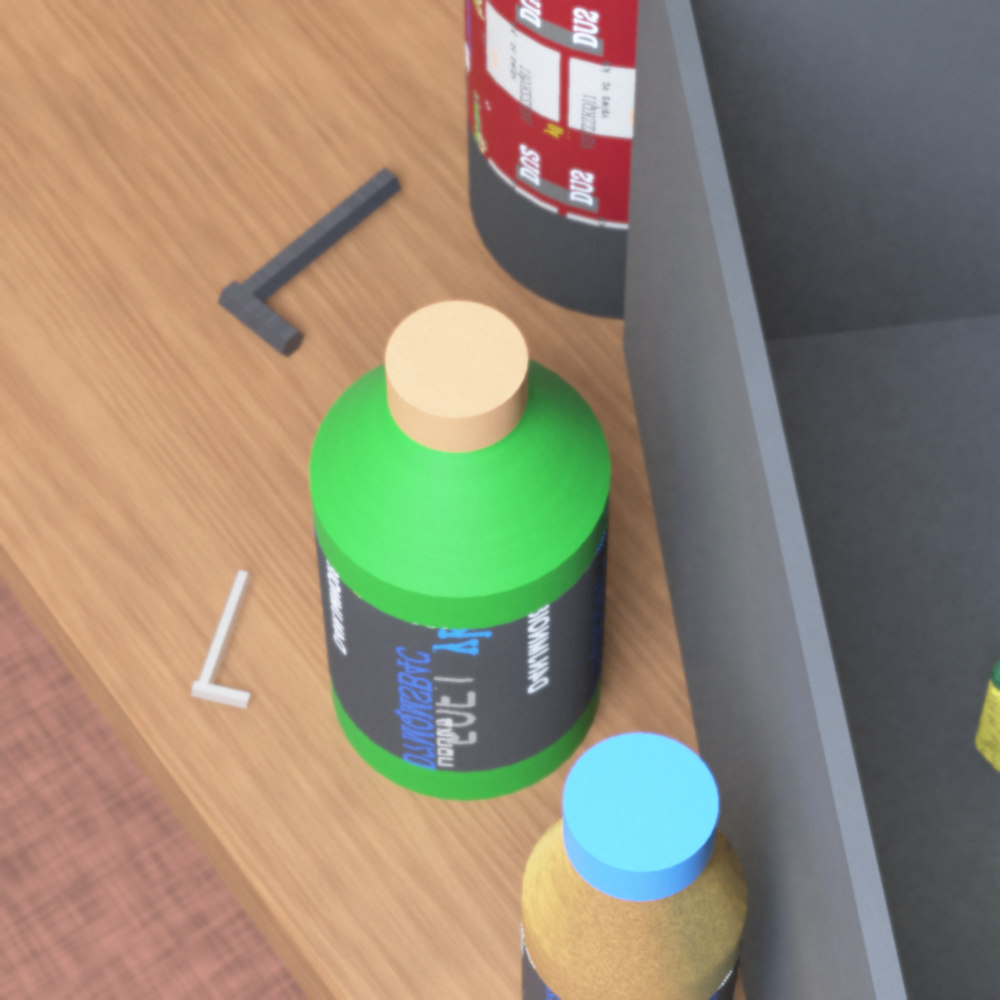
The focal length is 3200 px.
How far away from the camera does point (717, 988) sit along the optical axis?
0.656 m

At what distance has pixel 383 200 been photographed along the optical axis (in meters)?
0.863

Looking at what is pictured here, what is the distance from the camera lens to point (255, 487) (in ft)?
2.686

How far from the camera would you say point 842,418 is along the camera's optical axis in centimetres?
82.6

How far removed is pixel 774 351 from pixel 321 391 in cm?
11.9

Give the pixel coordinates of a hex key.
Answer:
(220, 648)

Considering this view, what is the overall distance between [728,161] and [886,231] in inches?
2.17

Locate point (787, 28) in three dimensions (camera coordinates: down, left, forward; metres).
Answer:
(-0.108, -0.066, 0.734)

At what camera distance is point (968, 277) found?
32.55 inches

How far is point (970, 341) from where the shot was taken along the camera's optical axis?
33.01 inches

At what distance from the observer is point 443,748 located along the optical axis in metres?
0.748

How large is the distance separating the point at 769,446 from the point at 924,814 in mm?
174

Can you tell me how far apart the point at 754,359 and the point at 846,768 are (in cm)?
9.2

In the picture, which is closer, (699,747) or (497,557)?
(497,557)

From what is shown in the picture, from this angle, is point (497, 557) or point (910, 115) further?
point (910, 115)

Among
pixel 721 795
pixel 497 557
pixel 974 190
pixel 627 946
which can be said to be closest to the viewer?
pixel 627 946

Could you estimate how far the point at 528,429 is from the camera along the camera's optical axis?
685 millimetres

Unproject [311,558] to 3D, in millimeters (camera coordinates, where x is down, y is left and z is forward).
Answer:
(15, 48, 807)
